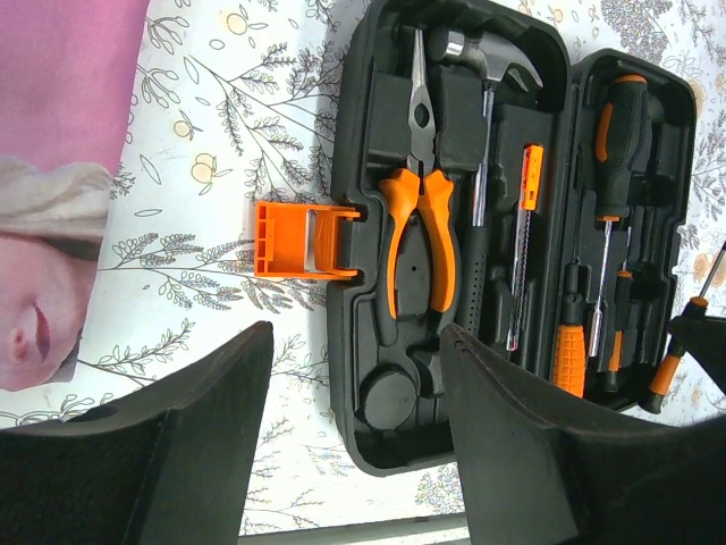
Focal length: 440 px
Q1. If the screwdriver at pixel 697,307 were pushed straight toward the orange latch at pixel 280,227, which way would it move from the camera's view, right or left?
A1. left

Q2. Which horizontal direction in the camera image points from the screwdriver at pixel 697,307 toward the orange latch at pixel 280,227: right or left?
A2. left

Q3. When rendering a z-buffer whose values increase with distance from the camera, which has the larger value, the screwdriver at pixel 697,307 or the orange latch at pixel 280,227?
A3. the screwdriver

